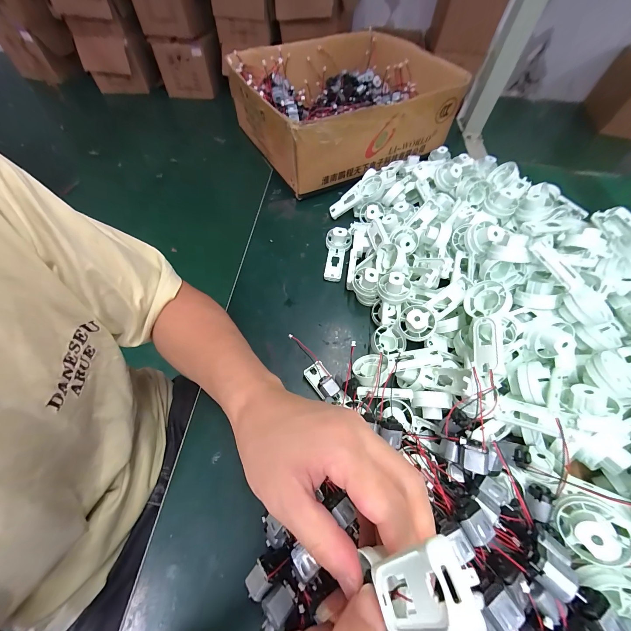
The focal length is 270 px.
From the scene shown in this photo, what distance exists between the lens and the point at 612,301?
11.85 inches

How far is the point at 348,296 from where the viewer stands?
14.92 inches

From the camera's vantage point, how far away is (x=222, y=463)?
0.269 metres

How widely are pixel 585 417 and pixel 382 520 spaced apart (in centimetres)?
21.0

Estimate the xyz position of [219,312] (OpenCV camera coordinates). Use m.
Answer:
(-0.104, -0.003, 0.290)

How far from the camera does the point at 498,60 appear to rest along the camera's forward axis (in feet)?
1.692

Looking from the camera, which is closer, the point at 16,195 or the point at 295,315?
the point at 16,195

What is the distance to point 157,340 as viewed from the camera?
29.1 centimetres

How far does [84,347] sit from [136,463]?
0.596ft

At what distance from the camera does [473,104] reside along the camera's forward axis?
2.000 ft

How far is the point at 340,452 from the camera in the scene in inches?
5.59

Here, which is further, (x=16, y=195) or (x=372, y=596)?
(x=16, y=195)

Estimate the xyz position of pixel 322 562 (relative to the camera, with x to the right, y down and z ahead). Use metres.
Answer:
(0.004, 0.129, 0.139)

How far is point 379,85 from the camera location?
612 mm

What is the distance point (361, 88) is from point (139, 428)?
810mm

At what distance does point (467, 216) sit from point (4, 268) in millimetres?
427

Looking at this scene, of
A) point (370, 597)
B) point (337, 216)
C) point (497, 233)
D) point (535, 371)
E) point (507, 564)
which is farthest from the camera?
point (337, 216)

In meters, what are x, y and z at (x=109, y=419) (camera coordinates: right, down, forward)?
(-0.215, 0.108, 0.277)

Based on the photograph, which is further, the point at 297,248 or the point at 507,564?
the point at 297,248

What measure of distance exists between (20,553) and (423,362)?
377 mm

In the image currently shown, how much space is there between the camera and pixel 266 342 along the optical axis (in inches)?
13.35

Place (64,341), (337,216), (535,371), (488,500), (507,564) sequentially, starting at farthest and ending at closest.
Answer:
(337,216) → (535,371) → (64,341) → (488,500) → (507,564)

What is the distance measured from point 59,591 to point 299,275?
1.447 feet
